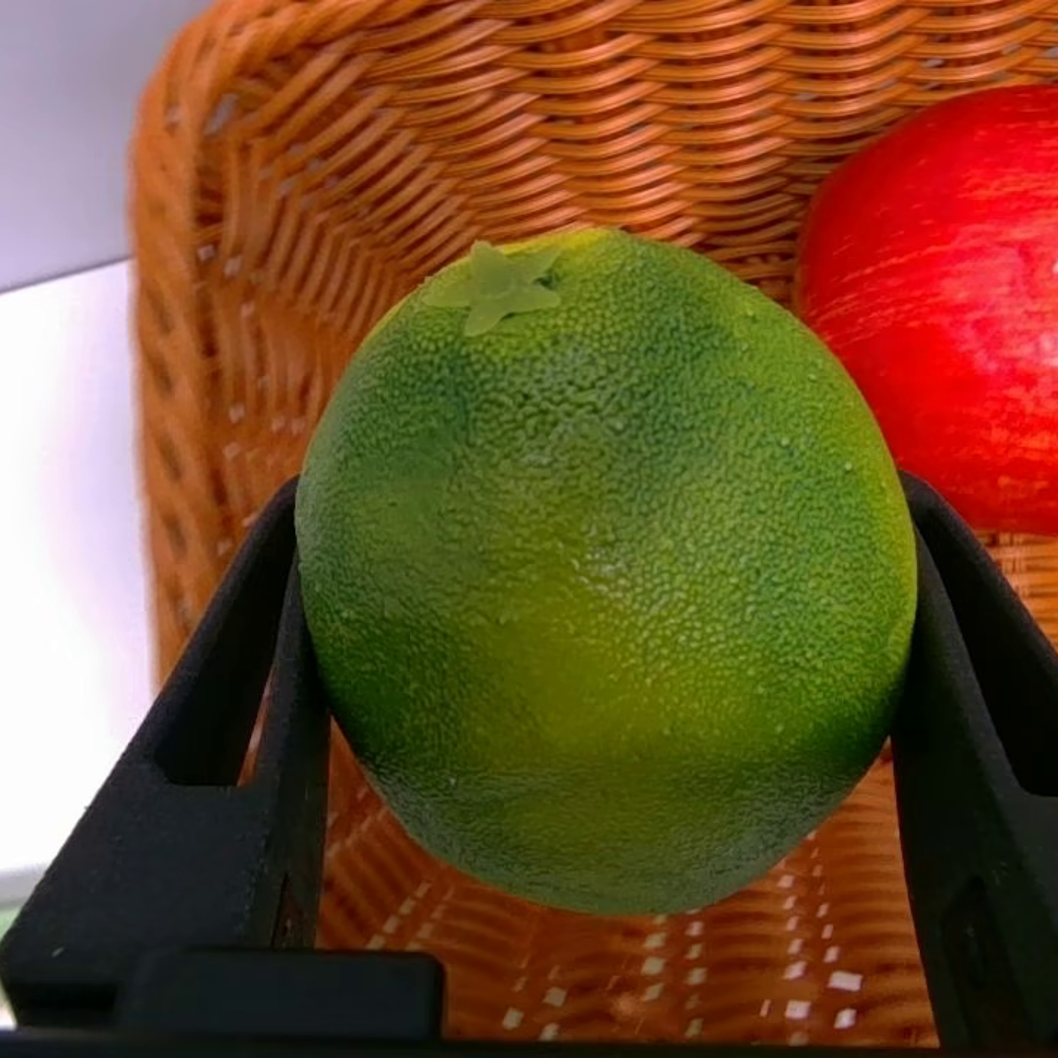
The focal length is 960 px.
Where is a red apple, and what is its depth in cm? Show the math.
Pixel: (1036, 244)
Edge pixels: (1019, 531), (1046, 86)
Size in pixels = √((1046 - 1019)² + (531 - 86)²) = 446 px
Real size ≈ 7.2 cm
Distance = focal length · real size / size in pixels = 960 · 7.2 / 446 = 15.5 cm
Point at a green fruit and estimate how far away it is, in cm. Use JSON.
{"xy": [604, 534], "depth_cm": 8.0}
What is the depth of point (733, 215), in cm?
21.5
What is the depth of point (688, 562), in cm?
8.1
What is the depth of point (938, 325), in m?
0.15
